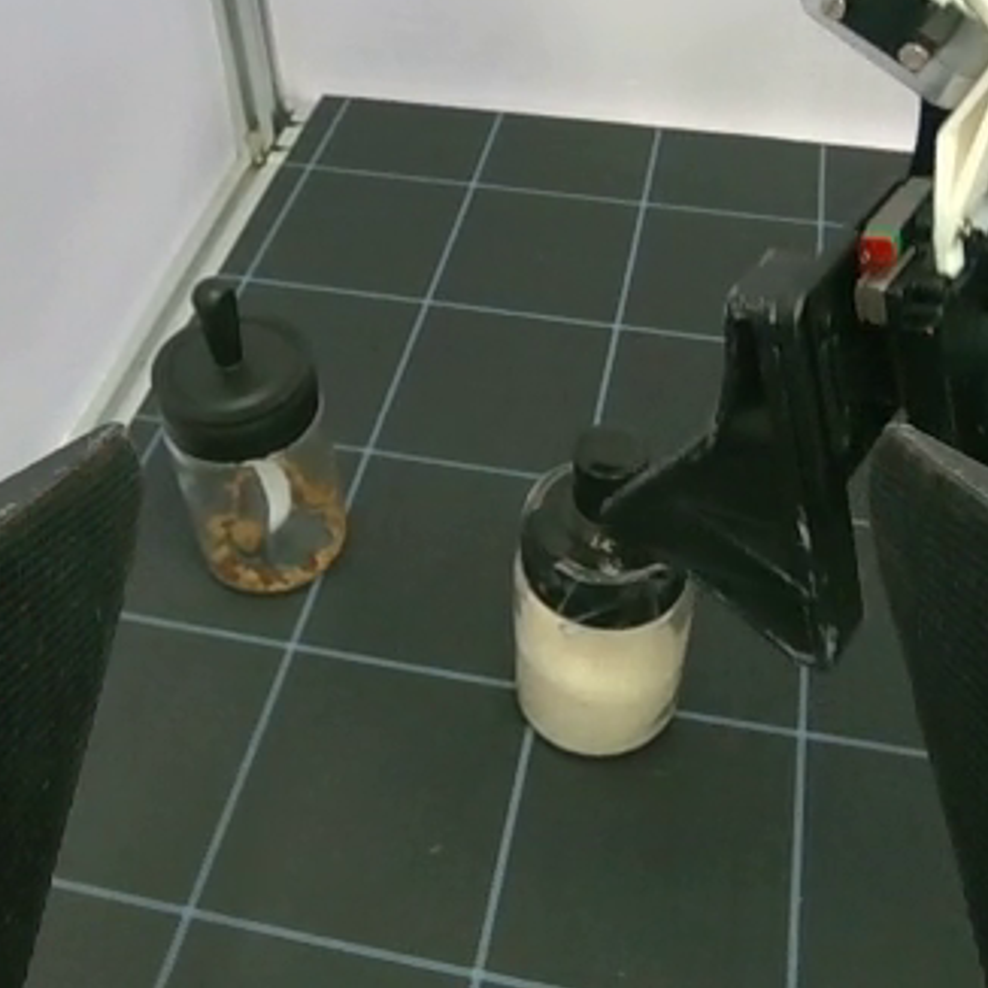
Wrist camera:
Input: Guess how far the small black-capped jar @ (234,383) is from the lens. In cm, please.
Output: ~44.9 centimeters
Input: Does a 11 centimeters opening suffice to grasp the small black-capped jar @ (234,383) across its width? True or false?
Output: True
